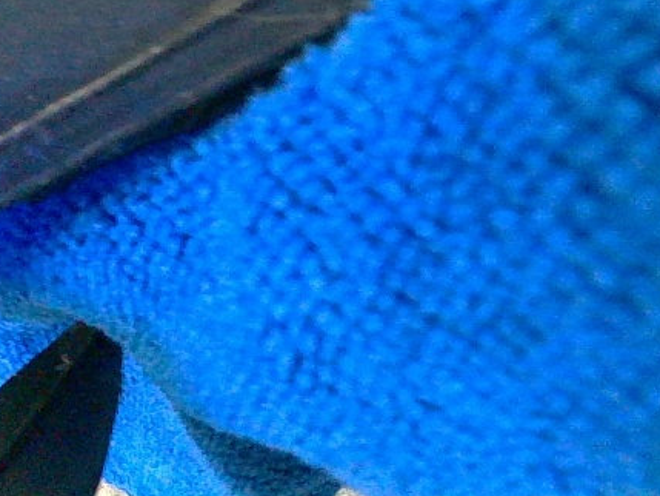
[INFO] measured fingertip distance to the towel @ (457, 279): 48 millimeters
